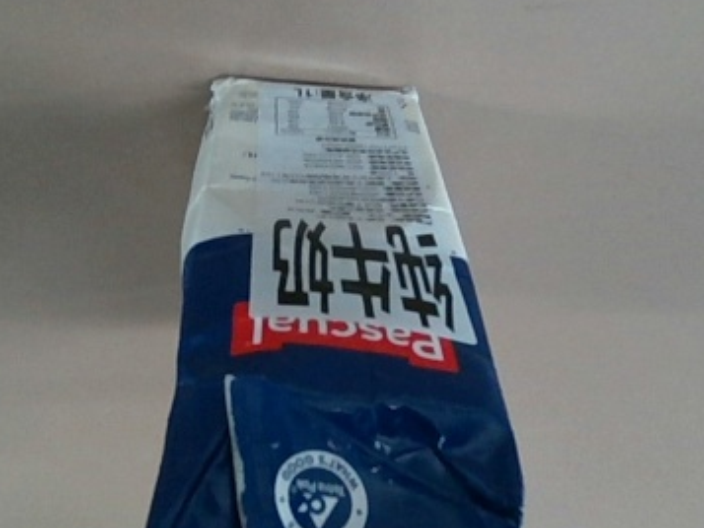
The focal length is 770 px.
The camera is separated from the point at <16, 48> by 0.26 m.
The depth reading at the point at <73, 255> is 0.31 m.
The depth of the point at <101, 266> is 0.31 m.
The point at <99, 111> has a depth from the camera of 0.27 m.
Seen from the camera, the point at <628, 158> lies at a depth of 0.31 m.
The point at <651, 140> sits 0.31 m from the camera.
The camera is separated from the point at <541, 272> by 0.34 m.
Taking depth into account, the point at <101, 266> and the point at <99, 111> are 0.07 m apart.
